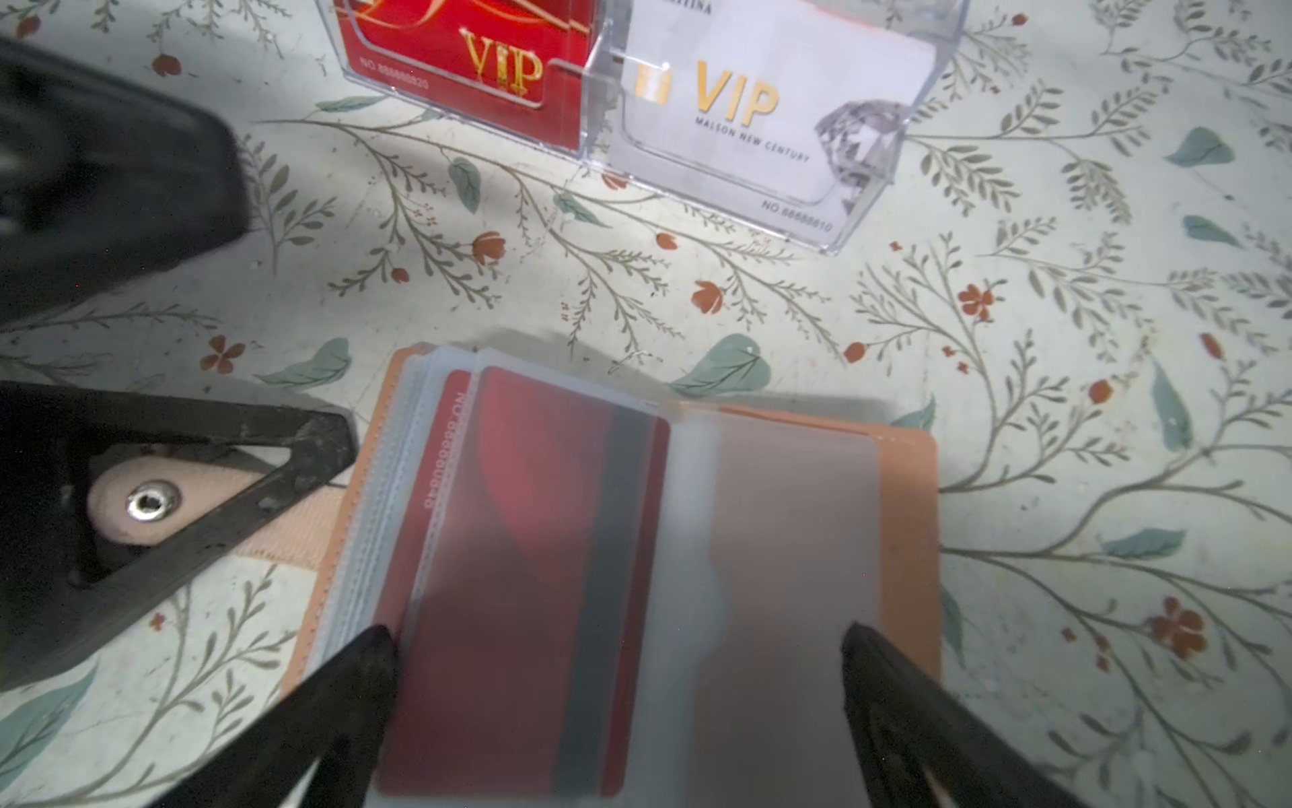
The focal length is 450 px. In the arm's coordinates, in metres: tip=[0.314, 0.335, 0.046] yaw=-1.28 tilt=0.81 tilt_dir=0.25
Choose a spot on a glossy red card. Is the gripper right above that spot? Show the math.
Glossy red card: at (517, 559)
Spot straight below the gripper: (615, 645)
Error right in the image ≈ -0.023 m
Error up in the image ≈ 0.017 m
Image right, in the arm's axes = (cos(yaw), sin(yaw)) = (cos(-1.28), sin(-1.28)) = (0.287, -0.958)
Image up, in the arm's axes = (-sin(yaw), cos(yaw)) = (0.958, 0.287)
Move = error right · image right + error up · image up = -0.023 · (0.287, -0.958) + 0.017 · (0.958, 0.287) = (0.010, 0.027) m
Goal = tip + move = (0.314, 0.335) + (0.010, 0.027) = (0.324, 0.362) m
Length of the move = √(0.010² + 0.027²) = 0.029 m
Lined up (within 0.02 m)? 0.029 ≥ 0.02, so no
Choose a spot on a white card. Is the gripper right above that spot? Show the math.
White card: at (768, 97)
Spot straight below the gripper: (615, 645)
Error right in the image ≈ 0.047 m
Error up in the image ≈ 0.143 m
Image right, in the arm's axes = (cos(yaw), sin(yaw)) = (cos(-1.28), sin(-1.28)) = (0.287, -0.958)
Image up, in the arm's axes = (-sin(yaw), cos(yaw)) = (0.958, 0.287)
Move = error right · image right + error up · image up = 0.047 · (0.287, -0.958) + 0.143 · (0.958, 0.287) = (0.150, -0.004) m
Goal = tip + move = (0.314, 0.335) + (0.150, -0.004) = (0.464, 0.331) m
Length of the move = √(0.150² + (-0.004)²) = 0.150 m
Lined up (within 0.02 m)? 0.150 ≥ 0.02, so no
